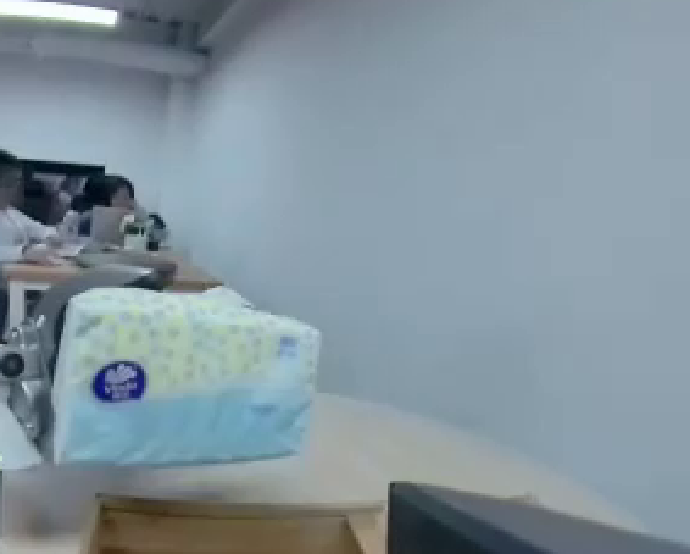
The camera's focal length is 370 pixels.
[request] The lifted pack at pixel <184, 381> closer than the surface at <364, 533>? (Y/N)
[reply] Y
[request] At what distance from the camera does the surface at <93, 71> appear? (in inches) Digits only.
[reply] 123.3
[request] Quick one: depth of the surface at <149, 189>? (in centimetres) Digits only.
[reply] 379.8
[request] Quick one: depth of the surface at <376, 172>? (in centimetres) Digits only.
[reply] 162.7
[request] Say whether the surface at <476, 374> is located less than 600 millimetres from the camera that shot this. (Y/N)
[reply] N
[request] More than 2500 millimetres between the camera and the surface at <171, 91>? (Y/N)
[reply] Y
